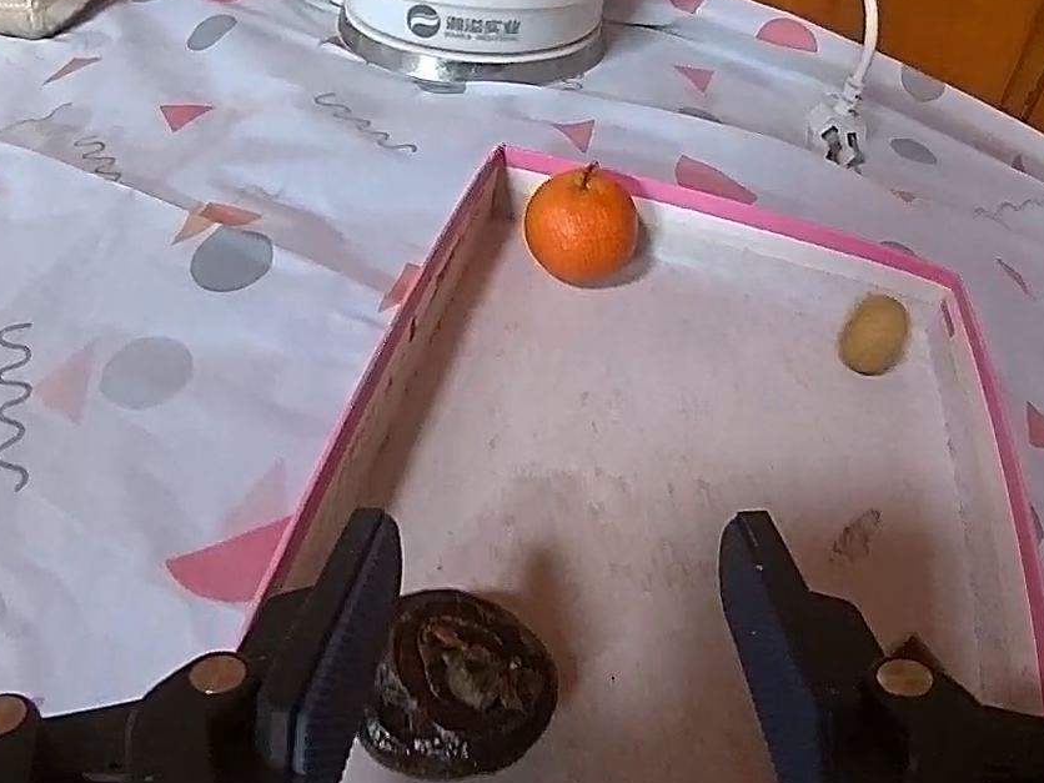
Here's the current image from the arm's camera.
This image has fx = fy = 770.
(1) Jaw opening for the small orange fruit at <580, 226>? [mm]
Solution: roughly 38 millimeters
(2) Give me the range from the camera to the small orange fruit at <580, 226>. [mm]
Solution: roughly 248 millimeters
